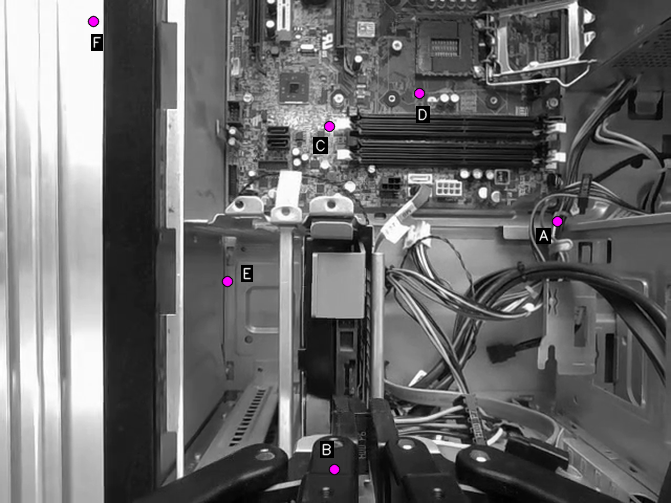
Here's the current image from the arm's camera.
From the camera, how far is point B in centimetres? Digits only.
9.9
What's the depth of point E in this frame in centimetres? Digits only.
31.6
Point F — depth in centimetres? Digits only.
31.8
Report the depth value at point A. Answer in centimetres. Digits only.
28.9
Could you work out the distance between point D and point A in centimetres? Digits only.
13.4
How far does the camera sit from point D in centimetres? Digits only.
30.2
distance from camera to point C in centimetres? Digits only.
30.1
